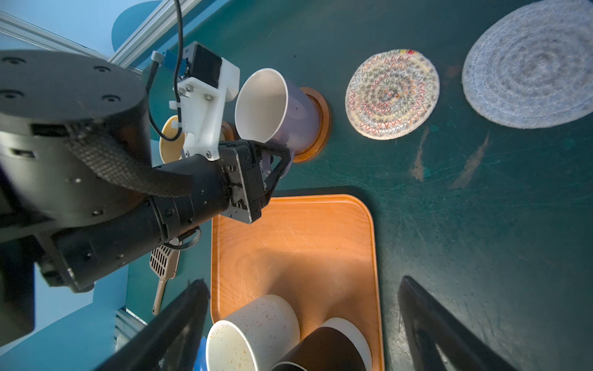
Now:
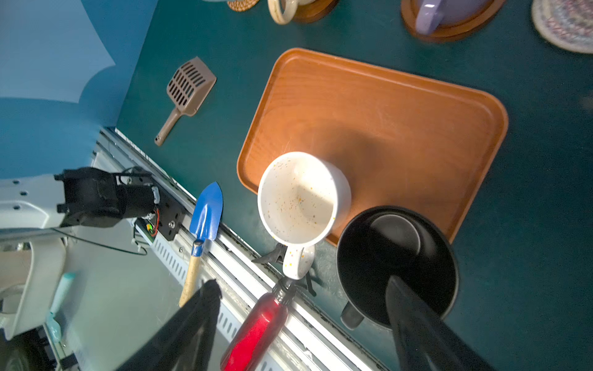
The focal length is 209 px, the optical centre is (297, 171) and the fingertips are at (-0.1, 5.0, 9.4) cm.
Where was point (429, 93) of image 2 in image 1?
[316, 203]
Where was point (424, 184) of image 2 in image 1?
[345, 285]
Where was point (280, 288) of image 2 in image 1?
out of view
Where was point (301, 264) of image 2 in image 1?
out of view
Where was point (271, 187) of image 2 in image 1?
[220, 350]
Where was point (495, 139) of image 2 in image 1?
[370, 227]
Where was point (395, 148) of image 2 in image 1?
[313, 258]
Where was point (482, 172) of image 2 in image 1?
[373, 258]
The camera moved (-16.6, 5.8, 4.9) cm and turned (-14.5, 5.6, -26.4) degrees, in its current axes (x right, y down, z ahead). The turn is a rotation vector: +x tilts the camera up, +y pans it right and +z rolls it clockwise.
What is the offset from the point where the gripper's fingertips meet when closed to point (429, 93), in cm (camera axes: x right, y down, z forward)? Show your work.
Match in image 1: (316, 203)
Lens distortion: small
Without the rotation = (316, 203) rotated by (14.5, -5.6, 26.4) degrees = (292, 152)
Parallax in x = 292 − 429 = -137 px
Pixels from centre = 292 − 297 = -5 px
Depth = (focal length × move right − pixels from centre × move ahead) ÷ parallax = (209 × (-16.6) − (-5) × 4.9) ÷ (-137) = (-3469.4 − (-24.5)) ÷ (-137) = -3444.9 ÷ (-137) = 25.1 cm
Right of the camera ≈ 15.8 cm
Down from the camera ≈ -8.9 cm
From the fingertips = (right, down, depth) − fingertips = (15.8, -8.9, 25.1) − (-0.1, 5.0, 9.4) = (15.9, -13.9, 15.7) cm
Is that point where the fingertips would close? no
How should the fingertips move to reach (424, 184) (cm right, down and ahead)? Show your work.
Match in image 1: (345, 285)
Lens distortion: small
Without the rotation = (345, 285) rotated by (14.5, -5.6, 26.4) degrees = (283, 228)
Parallax in x = 283 − 424 = -141 px
Pixels from centre = 283 − 297 = -14 px
Depth = (focal length × move right − pixels from centre × move ahead) ÷ parallax = (209 × (-16.6) − (-14) × 4.9) ÷ (-141) = (-3469.4 − (-68.6)) ÷ (-141) = -3400.8 ÷ (-141) = 24.1 cm
Right of the camera = (x − centre x) × depth ÷ focal length = (424 − 297) × 24.1 ÷ 209 = 14.6 cm
Down from the camera = (y − centre y) × depth ÷ focal length = (184 − 171) × 24.1 ÷ 209 = 1.5 cm
From the fingertips = (right, down, depth) − fingertips = (14.6, 1.5, 24.1) − (-0.1, 5.0, 9.4) = (14.7, -3.5, 14.7) cm
Is that point where the fingertips would close? no
